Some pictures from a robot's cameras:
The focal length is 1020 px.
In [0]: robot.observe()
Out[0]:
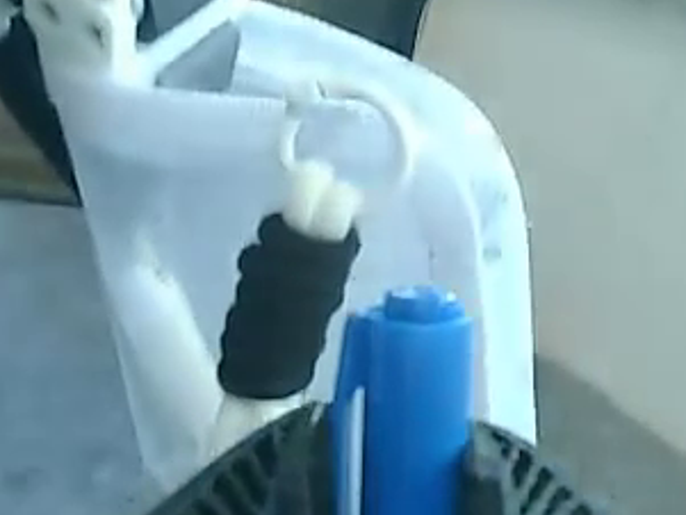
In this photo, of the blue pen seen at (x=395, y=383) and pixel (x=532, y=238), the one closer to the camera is the blue pen seen at (x=395, y=383).
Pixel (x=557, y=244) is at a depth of 26.3in.
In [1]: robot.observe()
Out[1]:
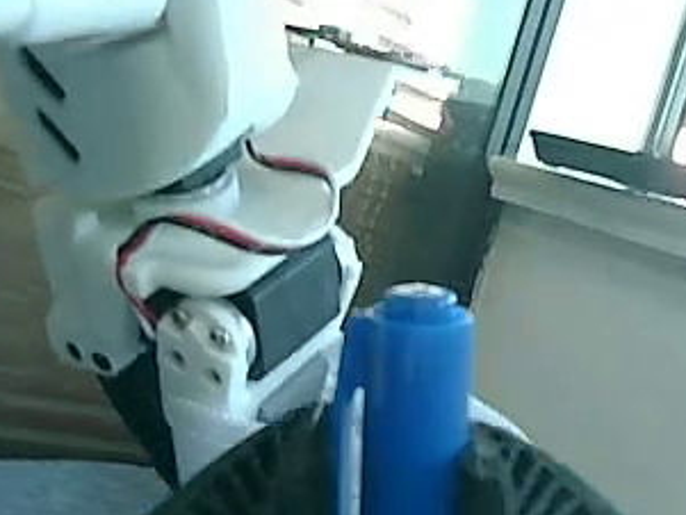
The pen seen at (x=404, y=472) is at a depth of 4.6in.
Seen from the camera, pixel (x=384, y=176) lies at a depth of 32.2in.
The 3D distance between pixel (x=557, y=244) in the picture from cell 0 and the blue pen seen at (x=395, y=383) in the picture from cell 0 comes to 22.4in.
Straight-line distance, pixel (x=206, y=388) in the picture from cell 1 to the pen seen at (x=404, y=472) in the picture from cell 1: 4.6in.
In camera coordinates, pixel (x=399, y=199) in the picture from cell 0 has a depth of 6.7in.
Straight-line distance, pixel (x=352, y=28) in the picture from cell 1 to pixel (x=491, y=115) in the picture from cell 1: 5.3in.
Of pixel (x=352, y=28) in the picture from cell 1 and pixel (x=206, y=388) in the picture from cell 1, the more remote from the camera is pixel (x=352, y=28) in the picture from cell 1.
